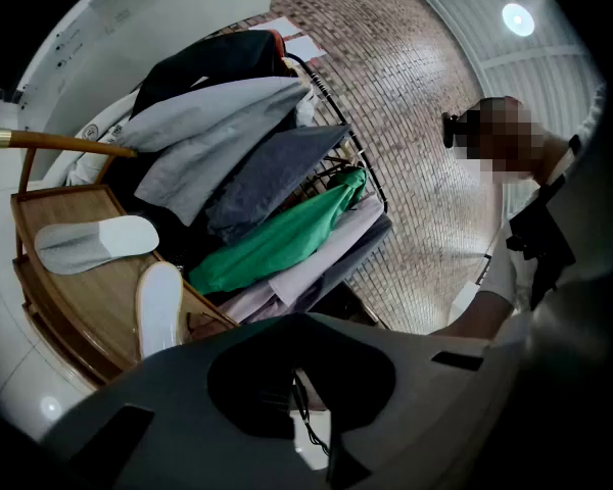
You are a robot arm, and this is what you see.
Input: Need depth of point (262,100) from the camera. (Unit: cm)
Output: It's roughly 31.9cm from the lens.
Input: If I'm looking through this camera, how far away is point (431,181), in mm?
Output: Maybe 1136mm.
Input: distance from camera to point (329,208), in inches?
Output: 18.6in.
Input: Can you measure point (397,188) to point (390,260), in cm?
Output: Around 60.8cm.
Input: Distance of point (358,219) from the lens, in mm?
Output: Looks like 526mm.
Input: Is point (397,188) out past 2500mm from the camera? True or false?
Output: False.
